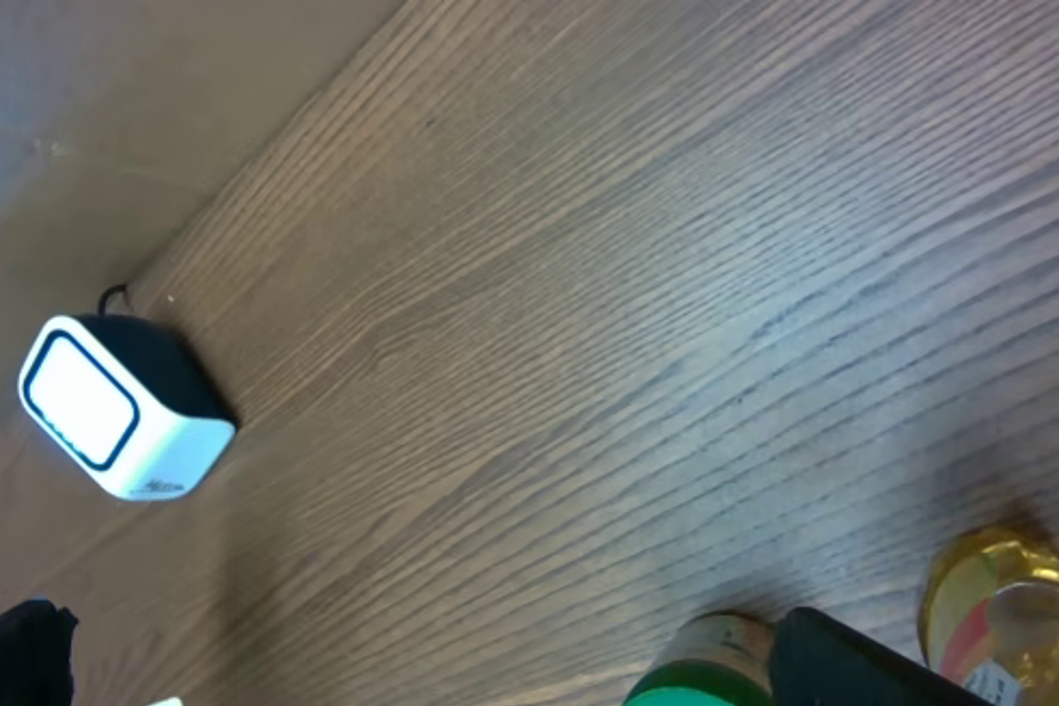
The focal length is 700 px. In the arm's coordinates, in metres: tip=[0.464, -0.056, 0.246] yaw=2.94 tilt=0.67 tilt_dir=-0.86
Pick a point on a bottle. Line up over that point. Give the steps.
Bottle: at (1021, 644)
Going straight down, the gripper lands at: (740, 448)
Gap right in the picture ≈ 0.088 m
Gap up in the picture ≈ -0.041 m
Picture right, in the arm's axes = (cos(yaw), sin(yaw)) = (cos(2.94), sin(2.94)) = (-0.980, 0.200)
Picture up, in the arm's axes = (-sin(yaw), cos(yaw)) = (-0.200, -0.980)
Move = gap right · picture right + gap up · picture up = 0.088 · (-0.980, 0.200) + (-0.041) · (-0.200, -0.980) = (-0.078, 0.058) m
New position = tip + move = (0.464, -0.056) + (-0.078, 0.058) = (0.386, 0.002) m
Distance to move = √((-0.078)² + 0.058²) = 0.097 m
Lined up before the move (within 0.02 m)? 0.097 ≥ 0.02, so no
